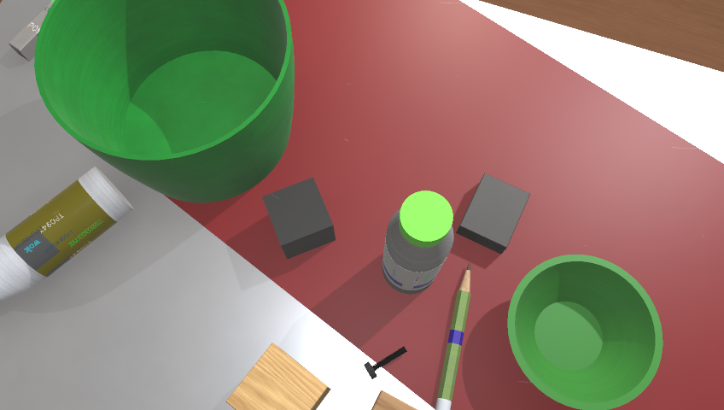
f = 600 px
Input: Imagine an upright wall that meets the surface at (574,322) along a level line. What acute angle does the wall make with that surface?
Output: 90 degrees.
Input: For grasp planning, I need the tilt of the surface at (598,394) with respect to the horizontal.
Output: 59 degrees.
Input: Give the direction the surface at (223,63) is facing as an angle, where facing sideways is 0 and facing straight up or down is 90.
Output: 90 degrees.
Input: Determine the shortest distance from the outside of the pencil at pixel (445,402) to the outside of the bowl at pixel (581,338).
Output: 1.4 inches.
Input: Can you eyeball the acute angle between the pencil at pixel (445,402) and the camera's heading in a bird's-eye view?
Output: 13 degrees.
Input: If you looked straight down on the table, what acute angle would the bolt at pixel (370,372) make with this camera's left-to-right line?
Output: 31 degrees.
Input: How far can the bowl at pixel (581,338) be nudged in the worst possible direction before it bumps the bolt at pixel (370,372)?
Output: 2.9 inches.
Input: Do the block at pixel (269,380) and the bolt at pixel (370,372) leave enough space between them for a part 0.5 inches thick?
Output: Yes.
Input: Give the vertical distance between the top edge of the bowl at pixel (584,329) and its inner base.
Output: 1.3 inches.
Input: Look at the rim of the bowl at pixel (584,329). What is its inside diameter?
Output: 3.7 inches.
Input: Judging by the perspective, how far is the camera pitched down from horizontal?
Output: 71 degrees.
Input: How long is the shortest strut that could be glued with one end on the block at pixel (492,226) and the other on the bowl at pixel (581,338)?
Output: 1.1 inches.
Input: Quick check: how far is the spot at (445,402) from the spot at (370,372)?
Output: 2.2 inches.
